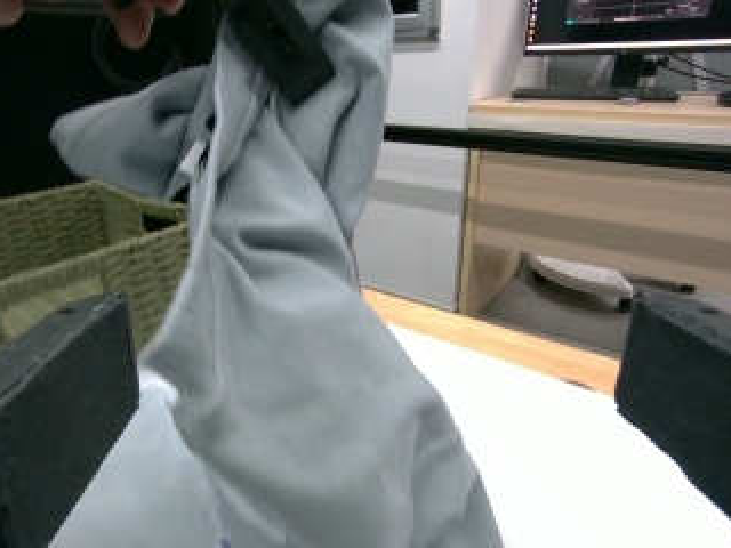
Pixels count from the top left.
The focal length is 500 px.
(1) Estimate depth: the point at column 394, row 151.
Solution: roughly 5.4ft
(2) how far away is the point at column 553, row 103 from the camera in this shot
Solution: roughly 4.8ft
(3) I'm checking: the point at column 218, row 101 further than 0.29ft from the camera? True or false?
Solution: true
(4) Can you tell if the point at column 711, row 215 is closer to the camera than the point at column 711, row 428? True or false?
Solution: false
(5) Where along the depth axis is the point at column 485, row 450, counting from the camera?
Solution: roughly 1.2ft
(6) Is the point at column 398, row 65 nearer than 12ft to the camera or not? True or false?
Solution: true
(7) Work out how far the point at column 218, row 101 is from the point at column 485, row 450.
Solution: roughly 1.0ft
